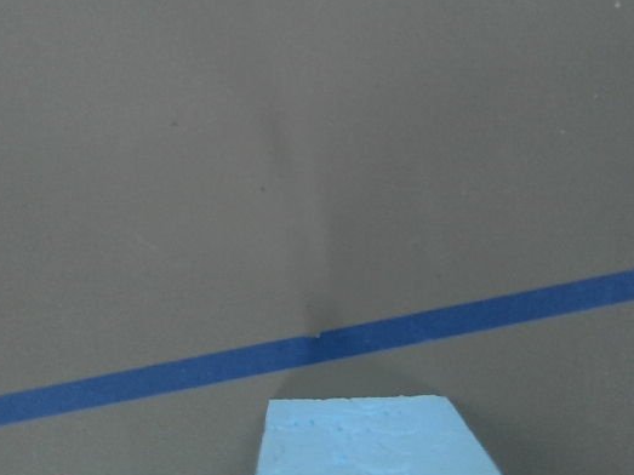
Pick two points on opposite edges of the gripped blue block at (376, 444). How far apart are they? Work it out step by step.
Physical span ≈ 5.7 cm
Edge pixels: (262, 444), (480, 444)
Apparent span = 480 − 262 = 218 px
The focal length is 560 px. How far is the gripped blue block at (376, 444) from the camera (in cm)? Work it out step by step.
Depth = focal length × physical span ÷ apparent span = 560 × 5.7 ÷ 218 = 14.6 cm
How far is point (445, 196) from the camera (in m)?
0.18
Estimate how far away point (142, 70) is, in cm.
18.1
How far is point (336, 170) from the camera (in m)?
0.18
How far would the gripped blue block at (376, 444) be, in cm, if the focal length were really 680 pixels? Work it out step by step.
Depth = focal length × physical span ÷ apparent span = 680 × 5.7 ÷ 218 = 17.8 cm
